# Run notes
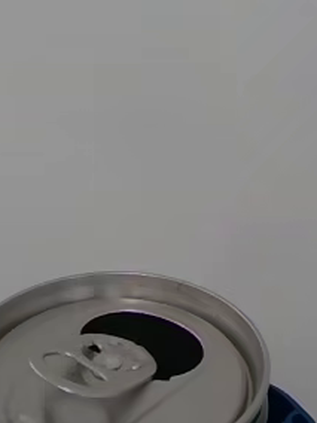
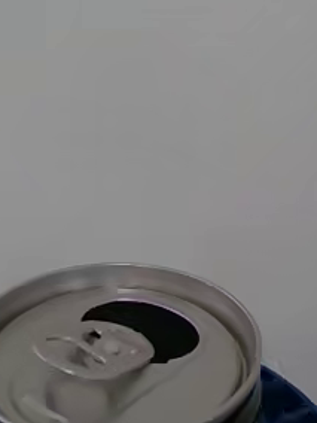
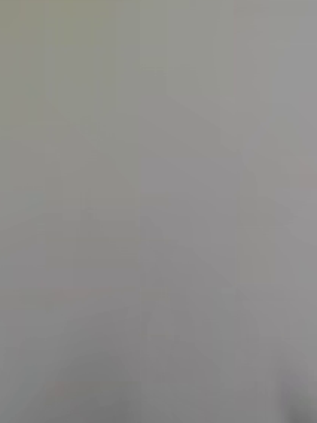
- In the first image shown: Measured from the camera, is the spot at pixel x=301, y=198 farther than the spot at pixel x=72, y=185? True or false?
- False
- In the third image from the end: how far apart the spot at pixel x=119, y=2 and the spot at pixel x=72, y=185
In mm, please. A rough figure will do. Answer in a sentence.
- The distance separating the spot at pixel x=119, y=2 and the spot at pixel x=72, y=185 is roughly 84 mm.
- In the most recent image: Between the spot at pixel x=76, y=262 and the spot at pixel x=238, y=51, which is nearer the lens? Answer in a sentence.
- Depth-wise, of the spot at pixel x=238, y=51 and the spot at pixel x=76, y=262, the nearer is the spot at pixel x=76, y=262.
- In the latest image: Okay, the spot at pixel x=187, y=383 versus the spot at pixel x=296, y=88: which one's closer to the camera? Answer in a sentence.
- Looking at the spot at pixel x=187, y=383 and the spot at pixel x=296, y=88, the camera sits closer to the spot at pixel x=187, y=383.
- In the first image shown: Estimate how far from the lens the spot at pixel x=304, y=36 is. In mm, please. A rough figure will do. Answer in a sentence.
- The z-distance from the camera to the spot at pixel x=304, y=36 is 180 mm.
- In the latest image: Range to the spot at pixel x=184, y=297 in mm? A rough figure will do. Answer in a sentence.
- From where the picture was taken, the spot at pixel x=184, y=297 is about 220 mm away.
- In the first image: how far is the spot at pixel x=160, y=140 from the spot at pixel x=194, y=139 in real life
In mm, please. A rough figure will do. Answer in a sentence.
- distance from the spot at pixel x=194, y=139 to the spot at pixel x=160, y=140 is roughly 15 mm
